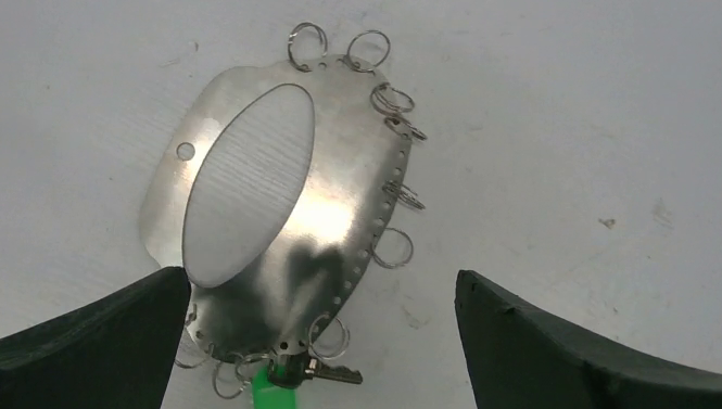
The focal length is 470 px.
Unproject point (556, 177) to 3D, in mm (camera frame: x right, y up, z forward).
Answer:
(115, 16, 284)

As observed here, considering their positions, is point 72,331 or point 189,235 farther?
point 189,235

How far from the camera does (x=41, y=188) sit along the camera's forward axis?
220mm

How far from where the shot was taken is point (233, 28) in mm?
243

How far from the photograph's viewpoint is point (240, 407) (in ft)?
0.784

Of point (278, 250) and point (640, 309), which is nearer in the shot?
point (278, 250)

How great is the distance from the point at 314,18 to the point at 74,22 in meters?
0.119

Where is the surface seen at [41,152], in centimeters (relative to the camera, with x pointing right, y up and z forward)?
(-15.6, 2.5, 22.1)

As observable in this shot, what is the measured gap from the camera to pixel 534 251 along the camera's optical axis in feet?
0.916

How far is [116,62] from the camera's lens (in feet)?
0.752

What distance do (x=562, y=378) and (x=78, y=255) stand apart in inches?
8.89

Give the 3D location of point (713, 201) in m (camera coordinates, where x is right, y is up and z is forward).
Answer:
(0.224, 0.002, 0.309)

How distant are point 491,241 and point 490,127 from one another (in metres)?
0.065

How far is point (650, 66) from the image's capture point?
300 millimetres

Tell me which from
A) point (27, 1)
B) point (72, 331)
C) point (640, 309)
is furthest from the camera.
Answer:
point (640, 309)

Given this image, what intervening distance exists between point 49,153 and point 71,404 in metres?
0.183

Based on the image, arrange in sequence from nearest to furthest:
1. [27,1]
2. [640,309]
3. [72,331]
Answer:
[72,331]
[27,1]
[640,309]

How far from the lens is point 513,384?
100 mm

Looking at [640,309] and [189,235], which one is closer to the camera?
[189,235]

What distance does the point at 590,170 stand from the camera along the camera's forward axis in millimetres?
289

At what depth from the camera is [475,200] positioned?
27.1 centimetres

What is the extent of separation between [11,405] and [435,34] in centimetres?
25.6

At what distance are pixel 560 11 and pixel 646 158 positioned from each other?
0.104 m
